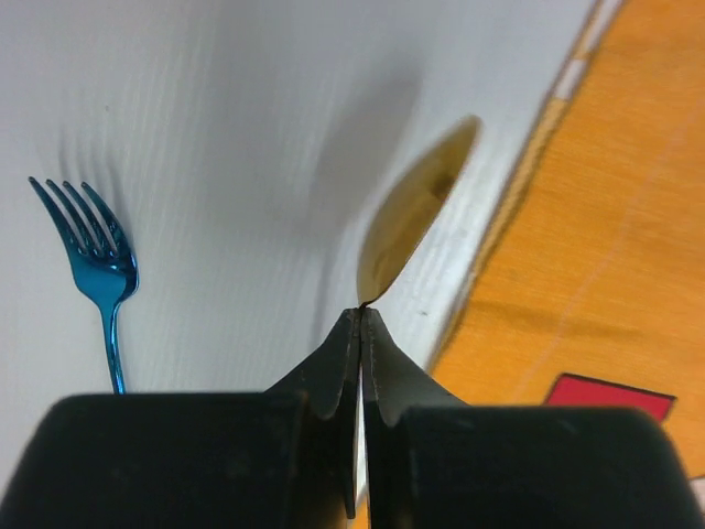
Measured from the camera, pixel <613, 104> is 15.3 centimetres away.
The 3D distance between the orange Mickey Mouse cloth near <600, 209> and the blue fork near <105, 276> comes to 19.7 centimetres.
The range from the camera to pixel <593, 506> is 2.9 centimetres.
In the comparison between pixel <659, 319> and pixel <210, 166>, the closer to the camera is pixel <210, 166>.
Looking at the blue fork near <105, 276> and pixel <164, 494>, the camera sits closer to pixel <164, 494>.
